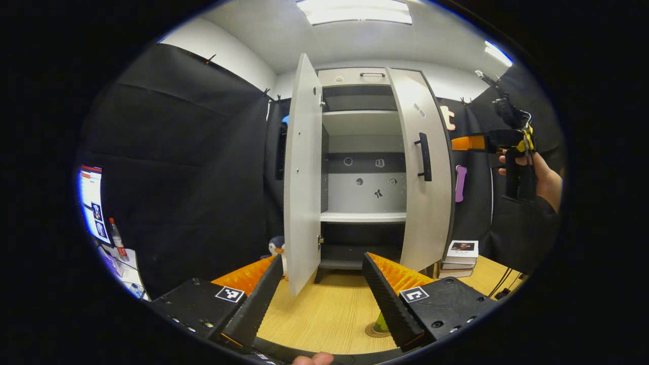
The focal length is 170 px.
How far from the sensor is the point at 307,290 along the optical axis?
0.482 metres

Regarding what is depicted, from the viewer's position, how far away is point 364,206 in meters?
0.748

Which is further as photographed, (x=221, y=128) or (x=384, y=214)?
(x=221, y=128)

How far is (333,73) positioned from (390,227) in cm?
85.6

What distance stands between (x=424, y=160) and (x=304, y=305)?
596 millimetres

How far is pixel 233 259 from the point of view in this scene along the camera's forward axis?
29.94 inches

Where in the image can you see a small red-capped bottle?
[118, 241]

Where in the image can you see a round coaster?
(373, 333)

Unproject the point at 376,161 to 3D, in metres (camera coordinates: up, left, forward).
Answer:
(0.126, -0.255, 0.743)

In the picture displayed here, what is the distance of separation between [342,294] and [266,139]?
1173 millimetres

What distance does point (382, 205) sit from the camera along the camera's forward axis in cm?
73.3

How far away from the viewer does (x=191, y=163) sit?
602 millimetres

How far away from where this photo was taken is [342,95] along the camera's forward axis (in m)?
0.632

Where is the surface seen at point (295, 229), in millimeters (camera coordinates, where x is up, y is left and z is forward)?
(-101, 55, 304)

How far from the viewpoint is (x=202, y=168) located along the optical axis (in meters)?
0.656

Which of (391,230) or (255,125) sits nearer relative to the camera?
(391,230)

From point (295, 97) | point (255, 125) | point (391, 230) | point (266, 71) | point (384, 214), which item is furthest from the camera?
point (266, 71)

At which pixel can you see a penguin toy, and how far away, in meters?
(276, 246), 0.591 meters

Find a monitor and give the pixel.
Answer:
(92, 202)

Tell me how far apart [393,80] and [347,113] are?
241mm

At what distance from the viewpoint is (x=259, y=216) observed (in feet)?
3.305

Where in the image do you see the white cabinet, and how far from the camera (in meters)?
(363, 168), 0.753 meters
